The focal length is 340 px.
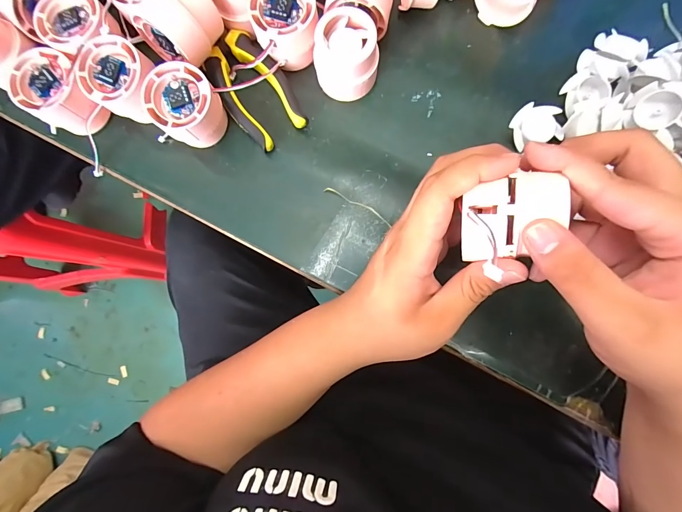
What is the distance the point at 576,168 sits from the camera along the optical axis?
17.2 centimetres

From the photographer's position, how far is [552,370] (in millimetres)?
275

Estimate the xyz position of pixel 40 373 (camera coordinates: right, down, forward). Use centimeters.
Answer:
(-97.0, 37.7, 108.4)

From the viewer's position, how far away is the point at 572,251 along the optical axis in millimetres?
163

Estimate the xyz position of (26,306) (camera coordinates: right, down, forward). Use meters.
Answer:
(-1.042, 0.169, 1.113)

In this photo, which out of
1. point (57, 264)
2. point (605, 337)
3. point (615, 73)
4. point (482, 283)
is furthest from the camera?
point (57, 264)

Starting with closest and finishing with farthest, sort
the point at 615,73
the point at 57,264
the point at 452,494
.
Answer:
the point at 452,494, the point at 615,73, the point at 57,264

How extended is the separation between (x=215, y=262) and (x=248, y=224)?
177mm

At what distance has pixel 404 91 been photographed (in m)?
0.303

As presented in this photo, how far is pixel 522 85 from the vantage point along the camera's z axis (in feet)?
0.971

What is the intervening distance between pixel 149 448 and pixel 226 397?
8.1 centimetres

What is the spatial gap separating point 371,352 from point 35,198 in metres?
0.660

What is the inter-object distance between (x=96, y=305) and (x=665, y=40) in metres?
1.405

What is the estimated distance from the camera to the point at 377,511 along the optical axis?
8.39 inches

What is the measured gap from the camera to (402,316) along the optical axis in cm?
20.5

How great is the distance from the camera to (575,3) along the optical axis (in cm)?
30.0

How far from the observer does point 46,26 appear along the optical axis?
0.861 ft

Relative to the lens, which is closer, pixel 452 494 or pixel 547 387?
pixel 452 494

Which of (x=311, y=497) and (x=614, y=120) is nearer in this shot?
(x=311, y=497)

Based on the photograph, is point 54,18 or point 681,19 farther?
point 681,19

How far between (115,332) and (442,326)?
1233mm

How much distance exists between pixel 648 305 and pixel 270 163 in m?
0.275

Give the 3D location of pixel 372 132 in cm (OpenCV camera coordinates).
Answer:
(2.8, -11.0, 30.0)
